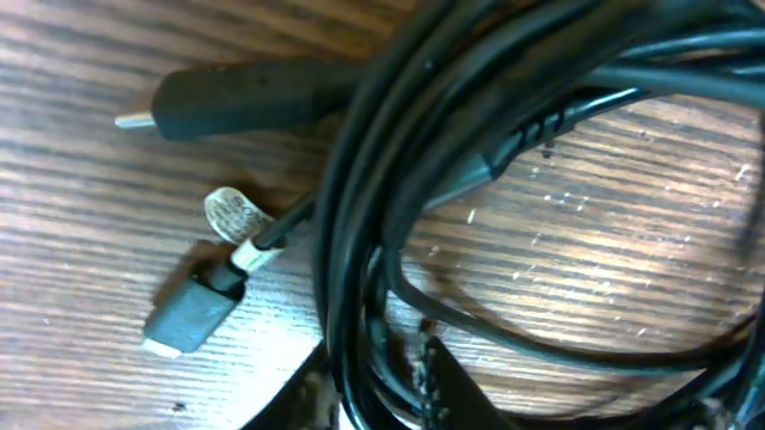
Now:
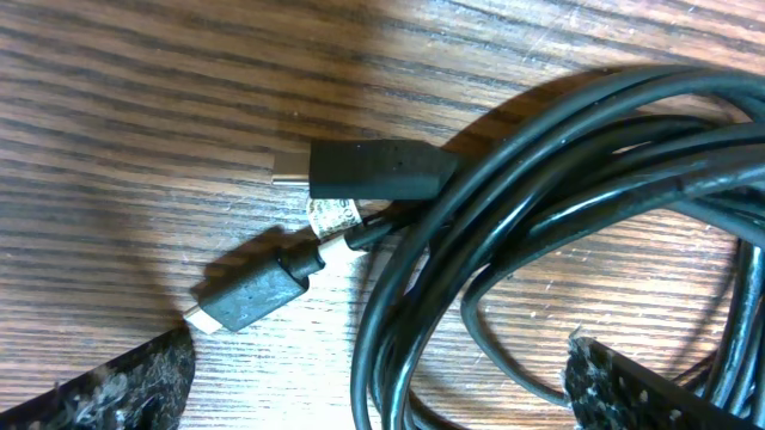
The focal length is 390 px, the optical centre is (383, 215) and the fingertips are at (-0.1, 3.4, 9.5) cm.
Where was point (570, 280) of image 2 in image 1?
[561, 234]
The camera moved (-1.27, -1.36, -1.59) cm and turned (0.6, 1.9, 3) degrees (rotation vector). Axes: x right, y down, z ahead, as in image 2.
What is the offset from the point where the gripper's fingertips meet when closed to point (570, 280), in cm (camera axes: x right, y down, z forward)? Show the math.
Same point in image 1: (561, 234)
Lens distortion: small
With the camera's turn undone = (561, 234) rotated by (-0.6, -1.9, -3) degrees = (547, 229)
Shift in y = 229 − 280 = -51 px
Pixels from centre = 229 − 215 = 14 px
Depth = (focal length × move down − pixels from centre × move ahead) ÷ shift = (390 × (-1.36) − 14 × (-1.59)) ÷ (-51) = (-530.4 − (-22.26)) ÷ (-51) = -508.14 ÷ (-51) = 10.0 cm
Right of the camera = (x − centre x) × depth ÷ focal length = (570 − 383) × 10.0 ÷ 390 = 4.8 cm
Down from the camera = (y − centre y) × depth ÷ focal length = (280 − 215) × 10.0 ÷ 390 = 1.7 cm
Offset = (right, down, depth) − fingertips = (4.8, 1.7, 10.0) − (-0.1, 3.4, 9.5) = (4.9, -1.7, 0.5) cm
Is that point where the fingertips would close? maybe
